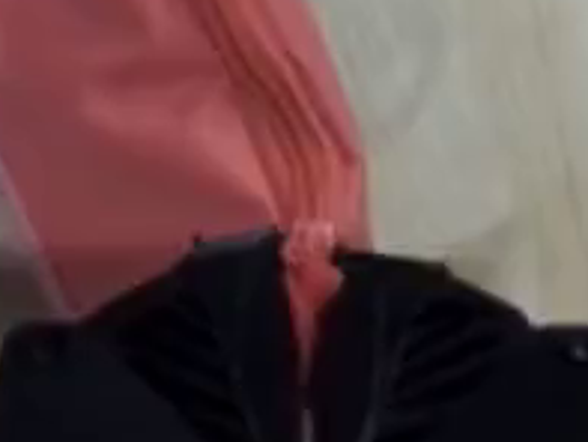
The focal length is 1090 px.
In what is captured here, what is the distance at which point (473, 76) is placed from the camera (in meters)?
0.33

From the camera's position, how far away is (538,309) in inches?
13.07

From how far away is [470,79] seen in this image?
327 mm

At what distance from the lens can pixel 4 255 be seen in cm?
30.0

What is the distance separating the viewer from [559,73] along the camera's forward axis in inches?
13.10
